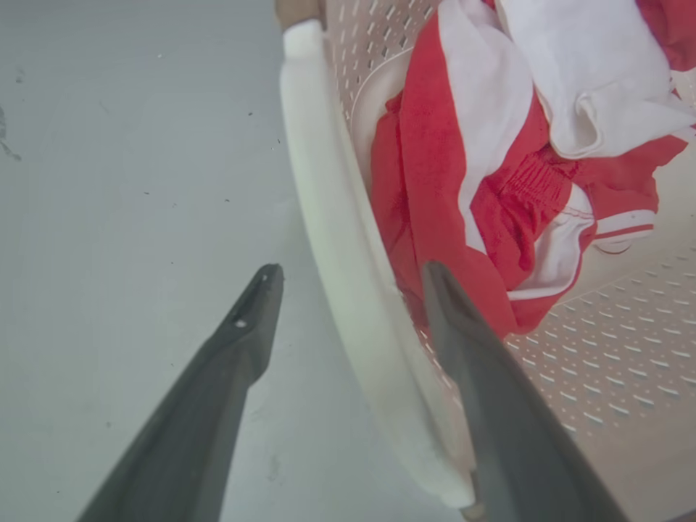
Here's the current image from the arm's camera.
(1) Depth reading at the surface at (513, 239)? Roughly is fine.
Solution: Roughly 190 mm from the viewpoint.
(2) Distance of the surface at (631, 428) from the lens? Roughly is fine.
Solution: Maybe 144 mm.
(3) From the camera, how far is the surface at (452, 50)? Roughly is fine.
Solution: Somewhere near 152 mm.
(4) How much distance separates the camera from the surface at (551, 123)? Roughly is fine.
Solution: The surface at (551, 123) sits about 165 mm away.
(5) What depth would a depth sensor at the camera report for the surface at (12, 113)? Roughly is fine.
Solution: Roughly 231 mm.
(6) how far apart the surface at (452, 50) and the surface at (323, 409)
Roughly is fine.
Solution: It's about 240 mm.
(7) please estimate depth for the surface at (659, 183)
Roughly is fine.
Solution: Roughly 240 mm from the viewpoint.
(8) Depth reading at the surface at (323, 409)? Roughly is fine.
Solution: Its depth is about 262 mm.
